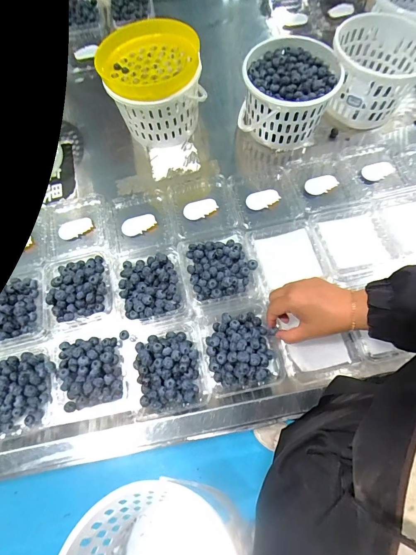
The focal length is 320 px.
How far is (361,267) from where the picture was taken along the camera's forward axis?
1.725 feet

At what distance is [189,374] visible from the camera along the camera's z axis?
468 millimetres

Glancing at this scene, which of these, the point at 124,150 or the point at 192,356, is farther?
the point at 124,150

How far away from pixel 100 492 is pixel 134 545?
1.02m

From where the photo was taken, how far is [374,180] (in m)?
0.62

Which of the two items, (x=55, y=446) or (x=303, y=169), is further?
(x=303, y=169)

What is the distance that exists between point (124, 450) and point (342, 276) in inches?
16.84

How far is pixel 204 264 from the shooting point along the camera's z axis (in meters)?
0.54

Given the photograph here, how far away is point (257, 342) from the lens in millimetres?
466

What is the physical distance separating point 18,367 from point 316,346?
1.514 ft

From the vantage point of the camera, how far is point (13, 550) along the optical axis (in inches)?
45.55

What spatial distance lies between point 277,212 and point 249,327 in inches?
9.01

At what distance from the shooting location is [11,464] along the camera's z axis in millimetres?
445

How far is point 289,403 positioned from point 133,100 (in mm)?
573

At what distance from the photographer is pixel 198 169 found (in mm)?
638

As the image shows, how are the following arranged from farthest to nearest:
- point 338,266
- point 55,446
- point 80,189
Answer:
point 80,189, point 338,266, point 55,446

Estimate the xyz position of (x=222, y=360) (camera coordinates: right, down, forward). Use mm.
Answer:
(21, 121, 466)

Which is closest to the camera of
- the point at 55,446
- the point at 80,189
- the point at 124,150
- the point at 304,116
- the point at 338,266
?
the point at 55,446

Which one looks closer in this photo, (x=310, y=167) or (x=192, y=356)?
(x=192, y=356)

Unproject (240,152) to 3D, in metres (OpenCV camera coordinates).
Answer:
(0.071, -0.270, 0.693)

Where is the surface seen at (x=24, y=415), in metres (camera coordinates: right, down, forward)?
(-0.274, 0.205, 0.478)

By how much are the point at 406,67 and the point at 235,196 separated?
1.533 feet

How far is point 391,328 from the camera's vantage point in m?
0.37
